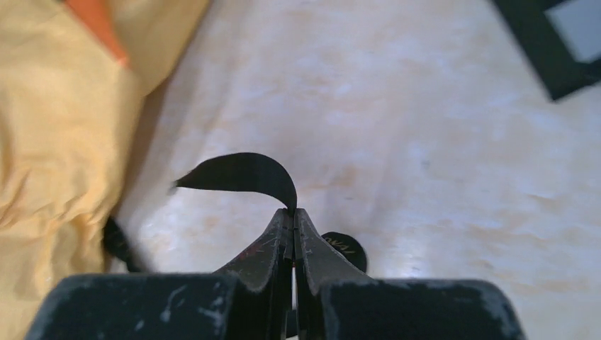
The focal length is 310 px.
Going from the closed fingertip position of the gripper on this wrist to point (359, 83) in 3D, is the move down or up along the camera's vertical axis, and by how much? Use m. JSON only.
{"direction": "up", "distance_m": 0.088}

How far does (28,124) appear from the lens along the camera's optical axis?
18.9cm

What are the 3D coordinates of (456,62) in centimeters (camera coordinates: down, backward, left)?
(-8.0, -22.3, -11.4)

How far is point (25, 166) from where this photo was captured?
198mm

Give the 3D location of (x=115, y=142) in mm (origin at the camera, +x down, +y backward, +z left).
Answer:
(-19, -195, 119)

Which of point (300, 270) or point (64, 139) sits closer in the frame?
point (300, 270)

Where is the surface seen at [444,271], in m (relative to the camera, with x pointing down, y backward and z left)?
(0.071, -0.216, -0.102)

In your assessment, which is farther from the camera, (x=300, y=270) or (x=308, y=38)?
(x=308, y=38)

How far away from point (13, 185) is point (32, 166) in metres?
0.019

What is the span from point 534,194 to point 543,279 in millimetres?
58

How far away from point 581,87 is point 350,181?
0.543 feet

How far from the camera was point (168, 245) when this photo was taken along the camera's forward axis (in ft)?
0.807

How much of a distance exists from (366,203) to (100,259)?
0.208 meters

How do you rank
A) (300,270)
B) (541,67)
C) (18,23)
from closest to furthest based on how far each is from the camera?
(300,270) < (18,23) < (541,67)

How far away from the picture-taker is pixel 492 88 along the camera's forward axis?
8.62 inches

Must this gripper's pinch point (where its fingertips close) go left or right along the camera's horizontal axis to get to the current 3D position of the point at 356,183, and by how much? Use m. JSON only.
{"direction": "right", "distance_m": 0.045}

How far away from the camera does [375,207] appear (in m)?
0.225

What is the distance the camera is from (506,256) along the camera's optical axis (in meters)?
0.211

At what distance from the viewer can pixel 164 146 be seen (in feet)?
0.825

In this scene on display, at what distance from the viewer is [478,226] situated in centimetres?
21.5

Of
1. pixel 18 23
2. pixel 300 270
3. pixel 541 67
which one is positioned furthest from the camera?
pixel 541 67

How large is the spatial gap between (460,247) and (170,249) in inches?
8.67

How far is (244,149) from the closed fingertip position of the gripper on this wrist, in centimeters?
10.9

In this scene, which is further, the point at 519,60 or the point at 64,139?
the point at 519,60

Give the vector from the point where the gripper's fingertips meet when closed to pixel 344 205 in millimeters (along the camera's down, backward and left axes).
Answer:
(5, -80, -37)

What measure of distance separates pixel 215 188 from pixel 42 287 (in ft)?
0.432

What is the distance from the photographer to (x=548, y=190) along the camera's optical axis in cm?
21.0
